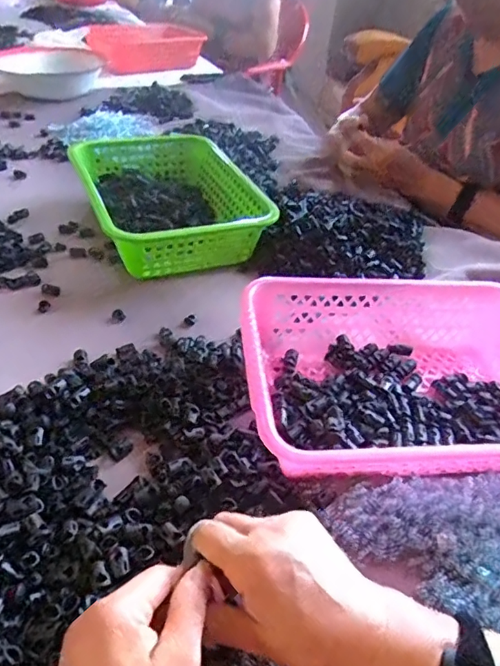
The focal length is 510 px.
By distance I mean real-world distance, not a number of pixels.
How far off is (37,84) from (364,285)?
1053mm

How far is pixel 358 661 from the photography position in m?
0.284

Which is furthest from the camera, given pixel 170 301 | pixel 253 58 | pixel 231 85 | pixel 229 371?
pixel 253 58

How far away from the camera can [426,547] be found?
1.300ft

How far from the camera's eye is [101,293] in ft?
2.068

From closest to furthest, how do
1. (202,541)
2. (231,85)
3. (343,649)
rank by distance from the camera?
(343,649), (202,541), (231,85)

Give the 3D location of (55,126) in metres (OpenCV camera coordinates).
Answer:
(-0.388, -0.413, 1.027)

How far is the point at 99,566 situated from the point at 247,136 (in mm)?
895

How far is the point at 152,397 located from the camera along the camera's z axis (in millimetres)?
469

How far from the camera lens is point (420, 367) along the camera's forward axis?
22.23 inches

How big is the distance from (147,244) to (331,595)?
44.2cm

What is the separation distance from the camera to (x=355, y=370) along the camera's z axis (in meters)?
0.530

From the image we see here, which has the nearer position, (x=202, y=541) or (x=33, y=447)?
(x=202, y=541)

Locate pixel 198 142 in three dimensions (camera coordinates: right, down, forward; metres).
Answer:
(-0.080, -0.296, 0.800)

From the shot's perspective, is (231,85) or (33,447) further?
(231,85)

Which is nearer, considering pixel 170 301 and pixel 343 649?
pixel 343 649

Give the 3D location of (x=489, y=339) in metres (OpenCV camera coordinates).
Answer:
(0.263, 0.007, 0.563)

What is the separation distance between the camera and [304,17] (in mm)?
1980

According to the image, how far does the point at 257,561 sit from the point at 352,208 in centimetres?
56.1

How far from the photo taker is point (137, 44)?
1.471 meters

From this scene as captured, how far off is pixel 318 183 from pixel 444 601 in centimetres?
76.8

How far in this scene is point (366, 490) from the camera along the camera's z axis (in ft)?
1.424

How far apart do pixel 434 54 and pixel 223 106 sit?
18.50 inches
